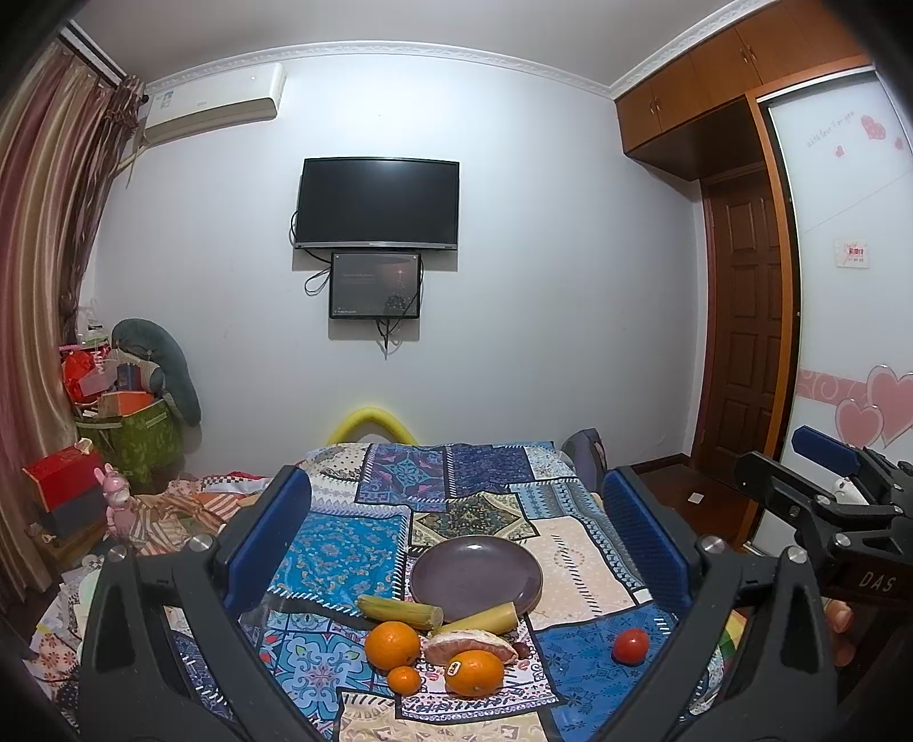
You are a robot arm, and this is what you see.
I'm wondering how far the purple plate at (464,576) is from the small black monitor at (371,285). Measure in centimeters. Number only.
122.3
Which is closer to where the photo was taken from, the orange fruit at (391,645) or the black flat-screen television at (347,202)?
orange fruit
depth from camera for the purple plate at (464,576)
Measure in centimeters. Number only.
46.6
